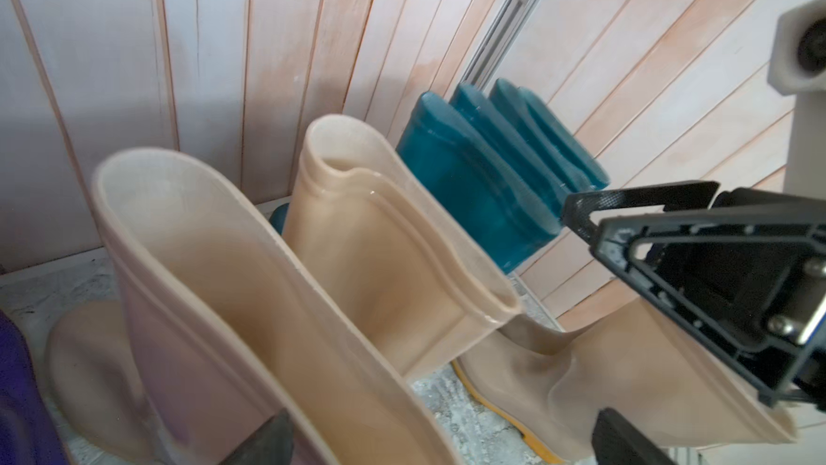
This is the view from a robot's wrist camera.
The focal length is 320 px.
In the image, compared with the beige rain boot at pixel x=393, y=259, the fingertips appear lower.
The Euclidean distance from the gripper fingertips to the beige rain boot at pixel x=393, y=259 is 0.10 m.
